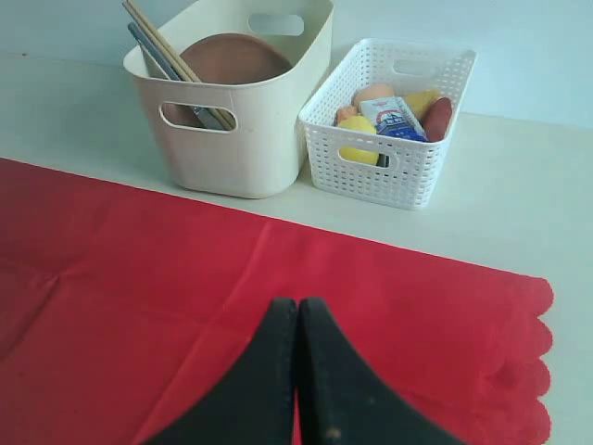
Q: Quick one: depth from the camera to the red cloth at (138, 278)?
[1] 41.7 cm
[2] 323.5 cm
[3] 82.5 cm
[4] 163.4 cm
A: [1]
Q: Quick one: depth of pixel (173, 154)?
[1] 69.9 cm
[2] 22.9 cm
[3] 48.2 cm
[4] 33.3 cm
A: [3]
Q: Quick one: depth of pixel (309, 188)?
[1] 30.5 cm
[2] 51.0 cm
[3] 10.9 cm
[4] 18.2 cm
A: [2]
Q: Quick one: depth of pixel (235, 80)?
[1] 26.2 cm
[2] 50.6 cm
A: [2]
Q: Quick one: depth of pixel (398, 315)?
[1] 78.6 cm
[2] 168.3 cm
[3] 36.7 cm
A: [3]
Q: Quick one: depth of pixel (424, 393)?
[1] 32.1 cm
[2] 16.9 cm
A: [1]
